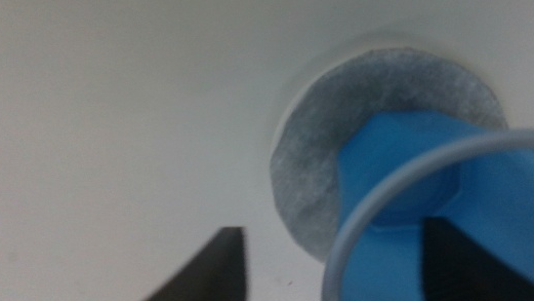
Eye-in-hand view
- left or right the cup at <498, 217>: right
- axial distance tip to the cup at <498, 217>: 54mm
